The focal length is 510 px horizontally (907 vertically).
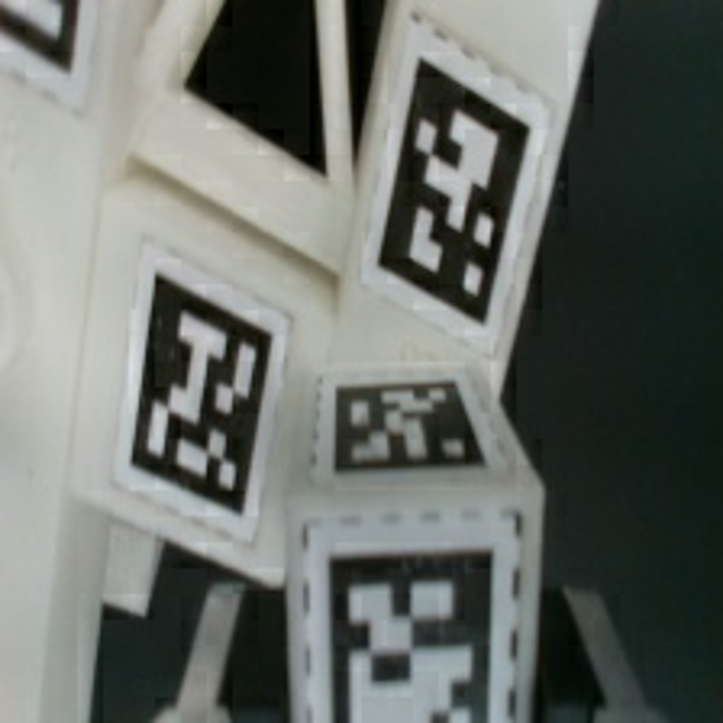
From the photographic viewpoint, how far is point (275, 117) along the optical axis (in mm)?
168

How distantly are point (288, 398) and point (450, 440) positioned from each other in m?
0.03

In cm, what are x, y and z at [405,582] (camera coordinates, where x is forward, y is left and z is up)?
(6.0, -0.5, -1.5)

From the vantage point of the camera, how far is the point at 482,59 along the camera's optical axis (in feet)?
0.27

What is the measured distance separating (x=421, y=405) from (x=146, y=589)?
138mm

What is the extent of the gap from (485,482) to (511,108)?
4.1cm

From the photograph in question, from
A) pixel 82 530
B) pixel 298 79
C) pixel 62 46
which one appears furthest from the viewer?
pixel 298 79

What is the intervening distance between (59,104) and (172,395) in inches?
1.21

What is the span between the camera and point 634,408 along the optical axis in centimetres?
19.6

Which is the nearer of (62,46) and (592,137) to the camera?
(62,46)

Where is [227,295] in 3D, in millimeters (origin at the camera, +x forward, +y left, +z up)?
(87, 24, 6)

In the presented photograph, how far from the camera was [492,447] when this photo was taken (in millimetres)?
67

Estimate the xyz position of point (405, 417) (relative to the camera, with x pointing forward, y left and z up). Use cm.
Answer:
(7.3, -0.6, -0.5)

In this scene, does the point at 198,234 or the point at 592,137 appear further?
the point at 592,137

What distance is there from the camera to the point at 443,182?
8.6 centimetres

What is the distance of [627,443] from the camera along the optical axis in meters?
0.20

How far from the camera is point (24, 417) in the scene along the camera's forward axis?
87mm

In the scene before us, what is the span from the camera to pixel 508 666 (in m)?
0.06

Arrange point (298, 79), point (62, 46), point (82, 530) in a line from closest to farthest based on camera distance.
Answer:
point (62, 46), point (82, 530), point (298, 79)

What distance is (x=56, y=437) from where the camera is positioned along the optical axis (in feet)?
0.29

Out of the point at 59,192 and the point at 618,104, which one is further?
the point at 618,104

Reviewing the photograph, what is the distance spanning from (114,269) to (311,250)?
0.03 m
